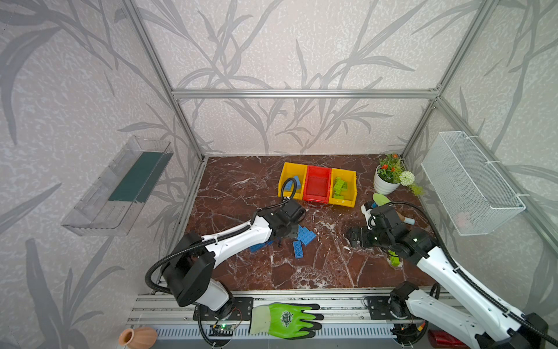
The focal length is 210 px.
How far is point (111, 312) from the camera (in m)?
0.673
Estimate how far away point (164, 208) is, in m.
0.947
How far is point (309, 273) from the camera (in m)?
0.831
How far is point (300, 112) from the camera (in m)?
1.063
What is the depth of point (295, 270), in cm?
83.9
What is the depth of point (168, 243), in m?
0.956
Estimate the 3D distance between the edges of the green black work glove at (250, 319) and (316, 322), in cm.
22.1
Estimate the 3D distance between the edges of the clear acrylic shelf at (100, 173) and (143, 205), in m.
0.170
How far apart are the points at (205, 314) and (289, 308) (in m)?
0.287
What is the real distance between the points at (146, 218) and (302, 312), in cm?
68.6
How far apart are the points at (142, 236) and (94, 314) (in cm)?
25.5
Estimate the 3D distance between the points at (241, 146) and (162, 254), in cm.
64.3
